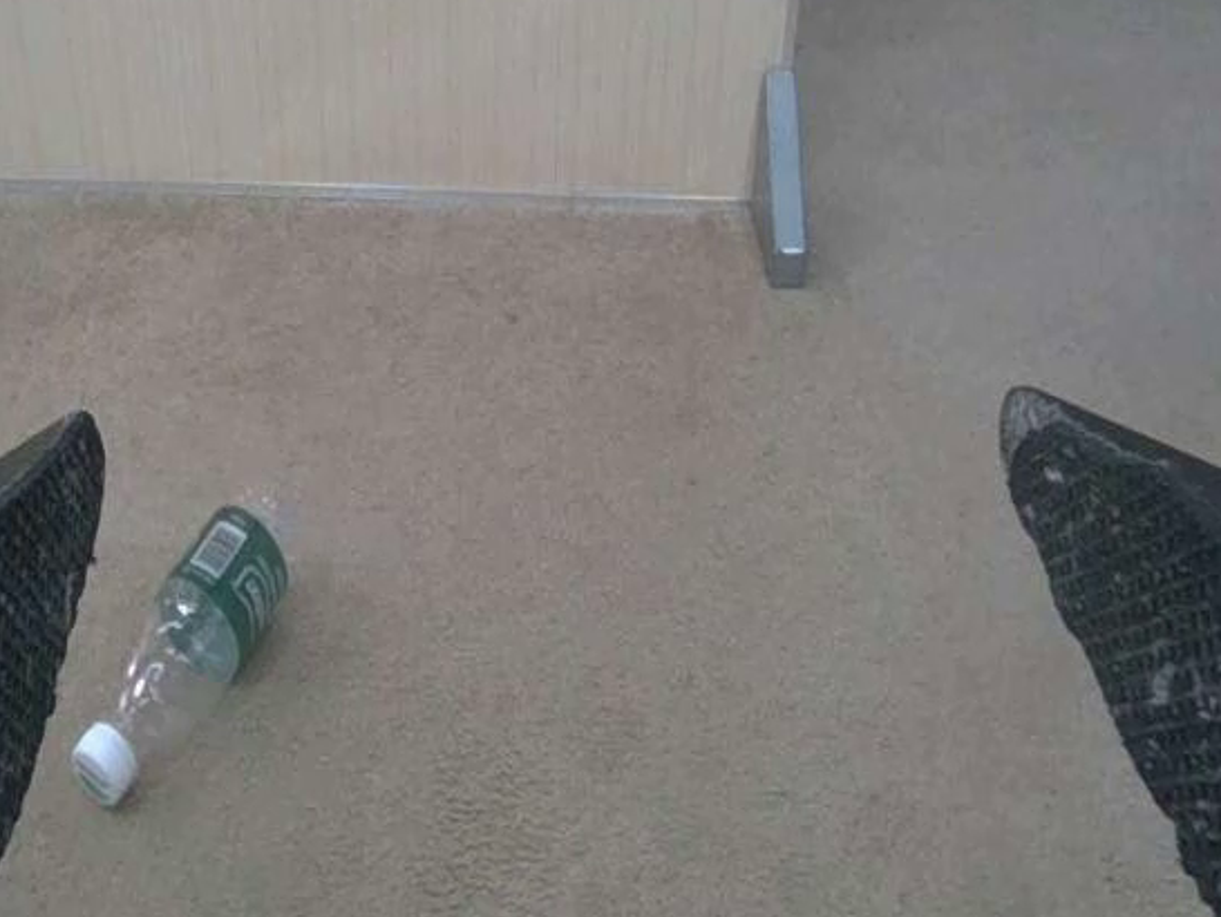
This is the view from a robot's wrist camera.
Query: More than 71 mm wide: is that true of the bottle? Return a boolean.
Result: False
